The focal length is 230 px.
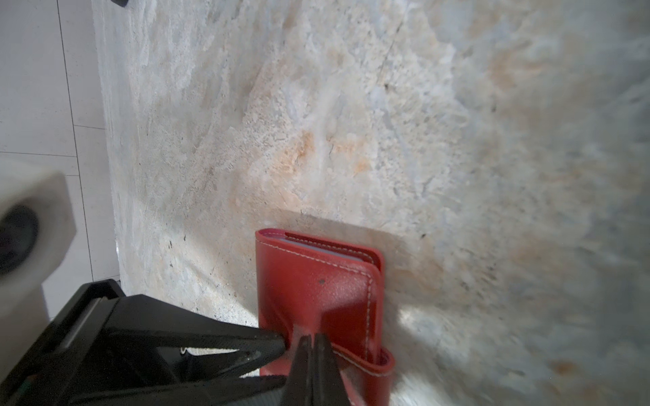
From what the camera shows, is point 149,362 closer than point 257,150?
Yes

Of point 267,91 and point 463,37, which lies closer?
point 463,37

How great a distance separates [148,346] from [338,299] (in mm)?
92

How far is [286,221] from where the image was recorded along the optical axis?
13.2 cm

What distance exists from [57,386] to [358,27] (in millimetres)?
173

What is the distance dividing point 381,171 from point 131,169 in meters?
0.421

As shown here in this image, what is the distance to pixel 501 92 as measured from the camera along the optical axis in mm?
66

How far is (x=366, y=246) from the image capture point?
9.8cm

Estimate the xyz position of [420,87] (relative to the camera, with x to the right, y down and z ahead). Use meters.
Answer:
(0.037, -0.043, 0.079)

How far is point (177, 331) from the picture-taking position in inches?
4.33

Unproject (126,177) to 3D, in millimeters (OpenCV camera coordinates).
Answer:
(-328, -69, 399)

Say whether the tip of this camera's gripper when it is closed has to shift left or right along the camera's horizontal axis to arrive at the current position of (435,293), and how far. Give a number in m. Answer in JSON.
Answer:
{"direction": "right", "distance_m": 0.045}

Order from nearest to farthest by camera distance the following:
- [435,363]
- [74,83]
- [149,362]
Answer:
[435,363] → [149,362] → [74,83]

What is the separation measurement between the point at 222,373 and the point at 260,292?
4.4cm

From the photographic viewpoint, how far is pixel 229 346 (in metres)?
0.117

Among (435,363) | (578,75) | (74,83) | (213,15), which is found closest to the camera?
(578,75)

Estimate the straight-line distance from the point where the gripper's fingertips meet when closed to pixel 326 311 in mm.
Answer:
17

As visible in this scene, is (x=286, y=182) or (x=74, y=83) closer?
(x=286, y=182)

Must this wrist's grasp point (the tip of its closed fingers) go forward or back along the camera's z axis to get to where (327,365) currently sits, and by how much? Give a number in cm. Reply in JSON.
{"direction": "back", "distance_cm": 1.9}

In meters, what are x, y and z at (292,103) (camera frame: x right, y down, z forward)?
(-0.011, -0.057, 0.120)

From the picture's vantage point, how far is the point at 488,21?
2.59 inches

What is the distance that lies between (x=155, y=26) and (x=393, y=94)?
0.922 ft

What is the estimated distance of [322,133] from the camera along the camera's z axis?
0.109 meters

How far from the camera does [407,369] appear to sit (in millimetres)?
93

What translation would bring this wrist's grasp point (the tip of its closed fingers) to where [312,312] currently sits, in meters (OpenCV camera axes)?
(0.001, -0.008, 0.017)

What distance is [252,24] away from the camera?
0.134m
